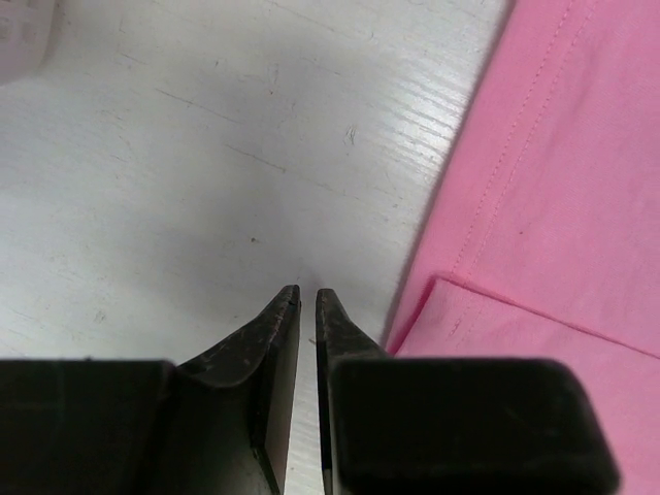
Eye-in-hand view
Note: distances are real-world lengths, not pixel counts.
- the spot at pixel [420, 338] to the spot at pixel [634, 231] dist: 8.5 centimeters.
- sensor-to-spot at pixel [281, 286] distance: 15.9 centimeters.
- the spot at pixel [634, 231] distance from lens: 14.1 centimeters.
- the spot at pixel [85, 263] camera distance: 16.2 centimeters.
- the spot at pixel [85, 263] to the spot at pixel [281, 286] dist: 8.0 centimeters.
- the spot at pixel [638, 219] depth value: 13.9 centimeters.
- spatial distance the spot at pixel [133, 275] to the spot at pixel [638, 219]: 18.9 centimeters.
